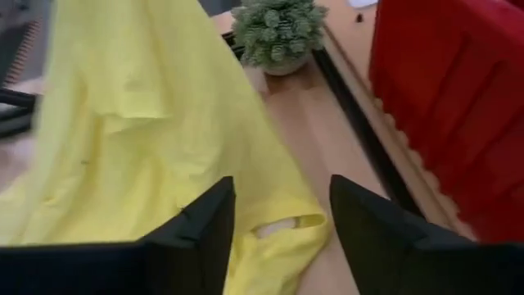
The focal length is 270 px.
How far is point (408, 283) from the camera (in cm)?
6.1
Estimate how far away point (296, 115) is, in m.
0.419
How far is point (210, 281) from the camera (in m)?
0.069
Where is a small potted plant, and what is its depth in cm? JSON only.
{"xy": [277, 33], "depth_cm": 37.0}
